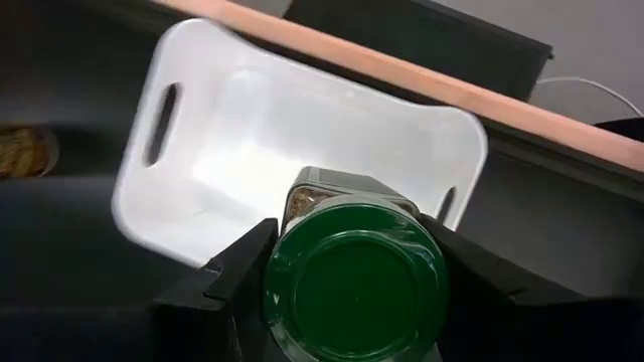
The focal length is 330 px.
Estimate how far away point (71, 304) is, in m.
0.304
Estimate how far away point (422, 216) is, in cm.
10.0
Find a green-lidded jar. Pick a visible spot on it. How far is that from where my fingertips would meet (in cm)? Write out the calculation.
Where the fingertips would meet: at (351, 234), depth ≈ 10.9 cm
Green-lidded jar: at (354, 290), depth ≈ 7.7 cm
Forward = object depth - fingertip depth = 7.7 - 10.9 = -3.2 cm
Right of the fingertips ≈ -0.2 cm
Down from the fingertips ≈ 0.8 cm
Straight-line distance = √(forward² + right² + down²) = √((-3.2)² + (-0.2)² + 0.8²) = 3.3 cm
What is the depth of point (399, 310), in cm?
7.7
